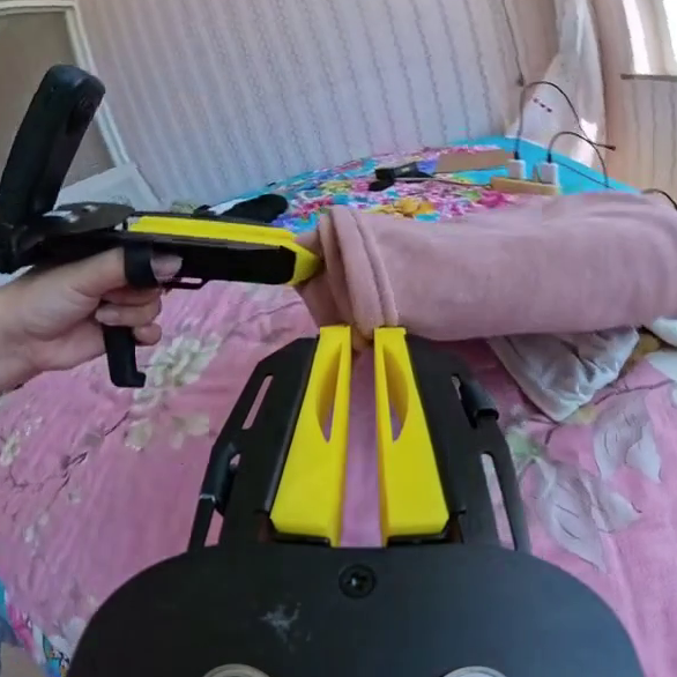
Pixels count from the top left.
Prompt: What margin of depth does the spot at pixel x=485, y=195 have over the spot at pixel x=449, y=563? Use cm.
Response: 77.6 centimeters

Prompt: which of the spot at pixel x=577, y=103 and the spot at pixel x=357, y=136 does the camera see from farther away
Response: The spot at pixel x=357, y=136

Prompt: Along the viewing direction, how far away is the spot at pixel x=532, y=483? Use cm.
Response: 22.0 centimeters

